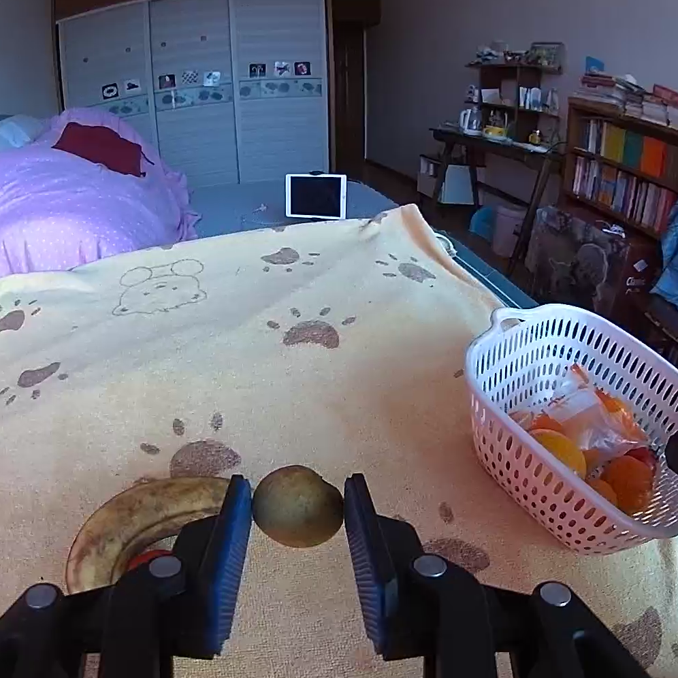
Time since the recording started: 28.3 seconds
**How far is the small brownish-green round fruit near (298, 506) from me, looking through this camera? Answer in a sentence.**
In camera coordinates, the small brownish-green round fruit near (298, 506) has a depth of 122 mm.

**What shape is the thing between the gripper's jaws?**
It is roughly round, like a slightly uneven ball.

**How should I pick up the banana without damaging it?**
Gently, with a light grip

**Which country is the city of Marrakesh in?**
Marrakesh is in Morocco.

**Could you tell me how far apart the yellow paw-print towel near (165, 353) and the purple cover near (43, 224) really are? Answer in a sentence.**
The 3D distance between the yellow paw-print towel near (165, 353) and the purple cover near (43, 224) comes to 802 mm.

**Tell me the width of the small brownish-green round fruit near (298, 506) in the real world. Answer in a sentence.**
Side to side, the width of the small brownish-green round fruit near (298, 506) is about 29 mm.

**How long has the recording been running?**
It has been running for 28.3 seconds.

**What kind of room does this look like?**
A bedroom

